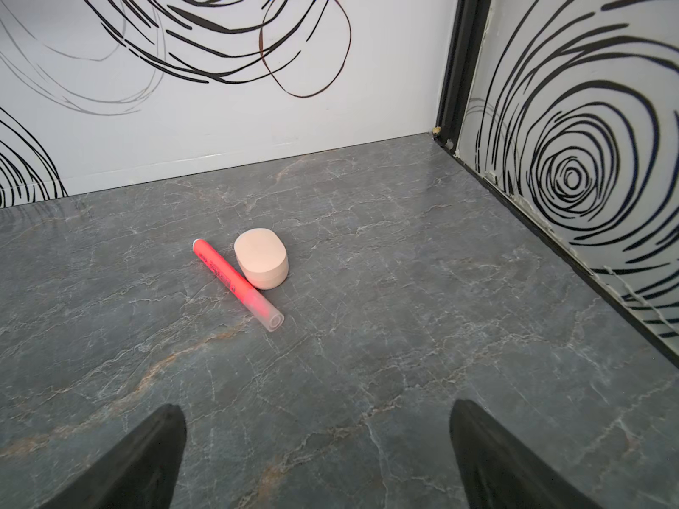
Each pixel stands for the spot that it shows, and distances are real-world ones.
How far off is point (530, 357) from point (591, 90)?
23.7 centimetres

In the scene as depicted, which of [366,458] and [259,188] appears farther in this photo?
[259,188]

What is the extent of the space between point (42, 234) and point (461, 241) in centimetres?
48.1

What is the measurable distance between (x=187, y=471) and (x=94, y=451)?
65mm

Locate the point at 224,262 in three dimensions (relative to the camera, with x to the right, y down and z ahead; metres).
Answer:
(-0.108, 0.007, 0.257)

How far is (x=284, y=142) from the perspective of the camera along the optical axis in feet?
1.462

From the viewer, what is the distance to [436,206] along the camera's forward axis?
318 millimetres

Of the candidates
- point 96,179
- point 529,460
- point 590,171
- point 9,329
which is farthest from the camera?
point 96,179

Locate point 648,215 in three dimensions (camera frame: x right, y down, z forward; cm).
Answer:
(24.5, -2.9, 24.8)

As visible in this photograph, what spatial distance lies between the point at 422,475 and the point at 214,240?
0.259 metres

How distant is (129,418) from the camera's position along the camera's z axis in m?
0.178

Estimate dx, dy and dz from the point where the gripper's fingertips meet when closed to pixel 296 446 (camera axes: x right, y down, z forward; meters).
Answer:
(-0.019, 0.055, 0.071)

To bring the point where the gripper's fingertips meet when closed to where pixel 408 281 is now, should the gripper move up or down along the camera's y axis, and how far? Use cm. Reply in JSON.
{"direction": "up", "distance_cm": 2.9}

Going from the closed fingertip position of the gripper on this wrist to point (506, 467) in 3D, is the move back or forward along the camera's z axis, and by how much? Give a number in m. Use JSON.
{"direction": "back", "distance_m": 0.022}

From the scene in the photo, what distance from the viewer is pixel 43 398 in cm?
18.7

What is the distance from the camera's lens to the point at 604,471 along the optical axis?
0.158m

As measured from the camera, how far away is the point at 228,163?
44.3 cm

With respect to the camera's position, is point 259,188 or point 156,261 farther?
point 259,188

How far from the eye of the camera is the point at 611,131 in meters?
0.265

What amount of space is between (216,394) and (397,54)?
44.4 cm

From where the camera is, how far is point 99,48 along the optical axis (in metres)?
0.332

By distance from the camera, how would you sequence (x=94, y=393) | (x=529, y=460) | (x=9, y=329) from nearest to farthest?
(x=529, y=460)
(x=94, y=393)
(x=9, y=329)

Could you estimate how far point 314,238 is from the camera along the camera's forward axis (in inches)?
11.51

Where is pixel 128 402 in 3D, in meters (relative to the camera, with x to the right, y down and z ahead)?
(-0.145, 0.095, 0.185)

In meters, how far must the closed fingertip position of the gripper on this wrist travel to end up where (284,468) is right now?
0.092

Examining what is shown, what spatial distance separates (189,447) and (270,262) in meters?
0.128

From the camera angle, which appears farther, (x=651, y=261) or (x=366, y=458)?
(x=651, y=261)
